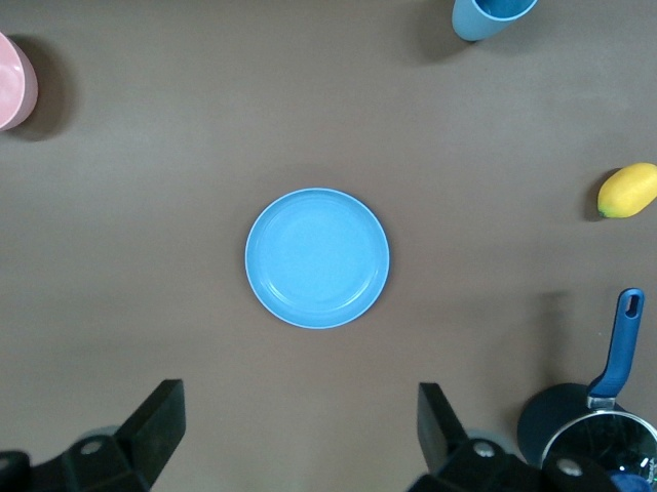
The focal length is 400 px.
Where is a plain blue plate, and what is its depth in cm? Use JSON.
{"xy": [317, 257], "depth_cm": 55.9}
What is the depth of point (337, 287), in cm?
56.6
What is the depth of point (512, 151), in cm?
54.0
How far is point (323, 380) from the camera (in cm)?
60.0
